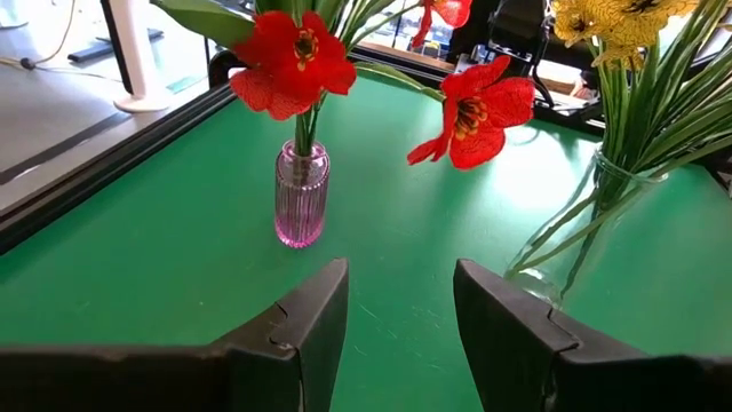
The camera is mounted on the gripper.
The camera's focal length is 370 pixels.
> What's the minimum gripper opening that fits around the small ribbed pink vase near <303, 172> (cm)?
~4 cm
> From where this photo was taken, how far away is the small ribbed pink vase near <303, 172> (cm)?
~29 cm
